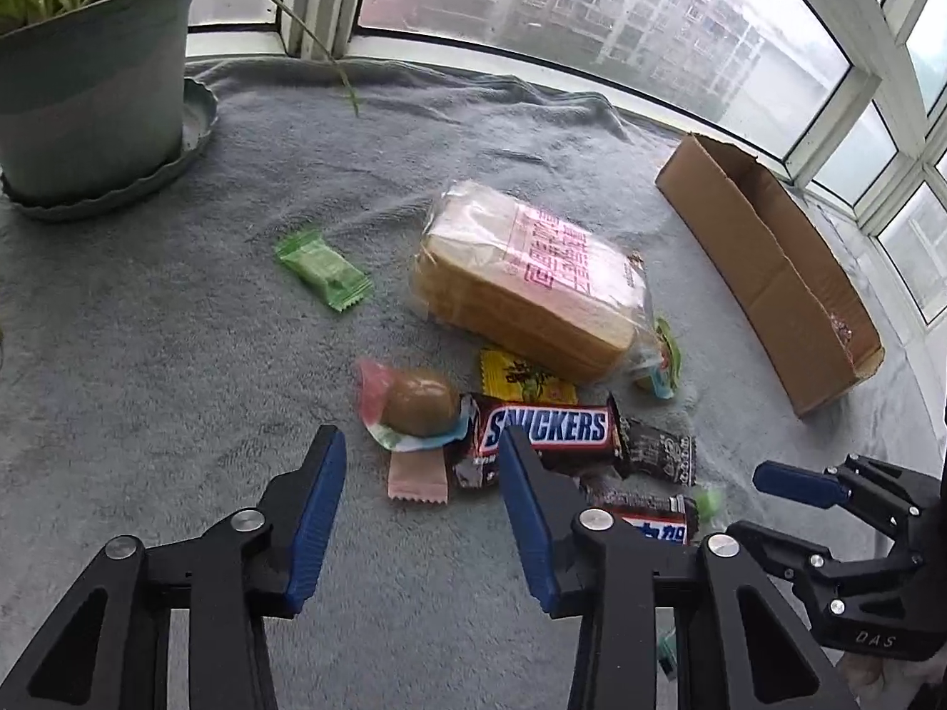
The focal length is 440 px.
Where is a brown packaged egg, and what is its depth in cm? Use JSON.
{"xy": [420, 404], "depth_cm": 15.3}
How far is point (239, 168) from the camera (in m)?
0.221
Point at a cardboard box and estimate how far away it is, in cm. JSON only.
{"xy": [769, 253], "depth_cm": 24.4}
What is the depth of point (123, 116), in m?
0.154
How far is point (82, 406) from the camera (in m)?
0.130
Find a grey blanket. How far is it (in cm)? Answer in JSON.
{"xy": [170, 372], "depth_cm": 15.0}
